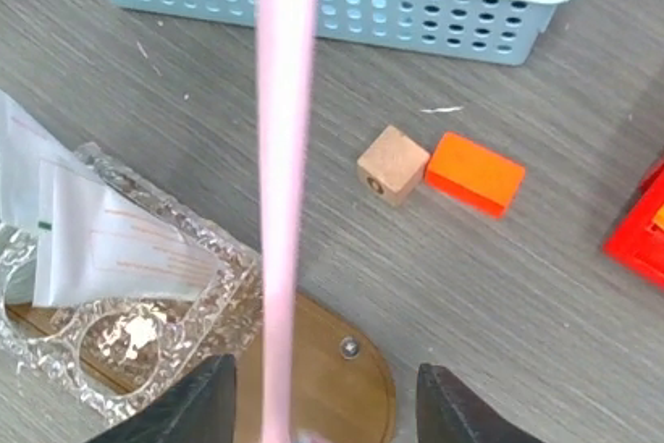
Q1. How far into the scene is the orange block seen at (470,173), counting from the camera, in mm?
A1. 392mm

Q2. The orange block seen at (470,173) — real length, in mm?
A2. 50mm

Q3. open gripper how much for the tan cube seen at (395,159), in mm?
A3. 34mm

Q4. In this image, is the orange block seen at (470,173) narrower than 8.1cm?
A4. Yes

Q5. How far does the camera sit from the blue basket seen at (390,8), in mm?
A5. 388mm

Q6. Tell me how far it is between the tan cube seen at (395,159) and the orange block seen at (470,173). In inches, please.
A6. 1.7in

